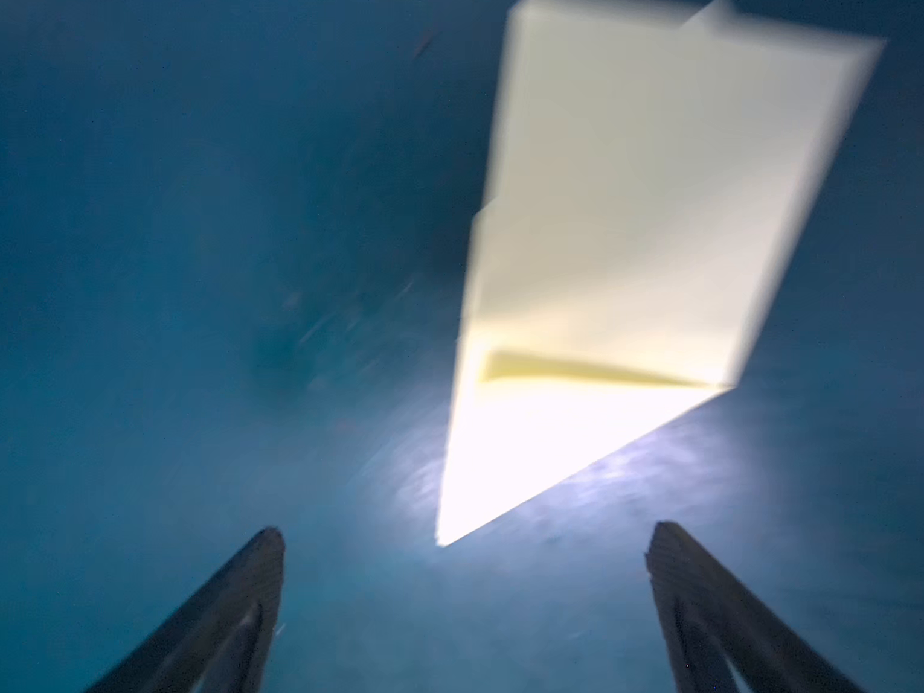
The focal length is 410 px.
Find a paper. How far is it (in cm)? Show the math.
Position in the image: (671, 122)
Edge pixels: (471, 252), (769, 303)
Size in pixels = √((769 - 471)² + (303 - 252)²) = 302 px
Physical size ≈ 11.3 cm
Distance from the camera = focal length × physical size / size in pixels = 410 × 11.3 / 302 = 15.3 cm
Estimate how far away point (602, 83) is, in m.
0.151
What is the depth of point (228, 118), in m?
0.192
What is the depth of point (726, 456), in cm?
16.0
